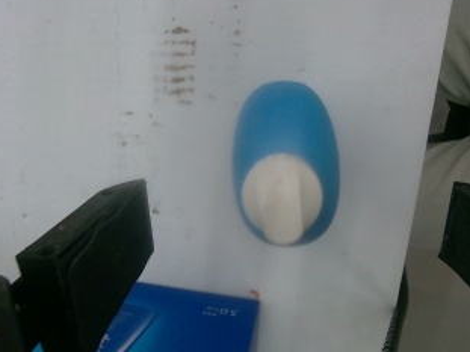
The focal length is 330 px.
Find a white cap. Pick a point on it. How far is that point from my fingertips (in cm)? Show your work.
Where the fingertips would meet: pixel (291, 192), depth ≈ 11.4 cm
White cap: pixel (281, 194), depth ≈ 12.5 cm
Ahead = object depth − fingertip depth = 12.5 − 11.4 = 1.1 cm
Right of the fingertips ≈ -0.3 cm
Down from the fingertips ≈ 0.1 cm
Total distance = √(ahead² + right² + down²) = √(1.1² + (-0.3)² + 0.1²) = 1.1 cm
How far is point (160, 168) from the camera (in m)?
0.334
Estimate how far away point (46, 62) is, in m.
0.327
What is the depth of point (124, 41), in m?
0.314
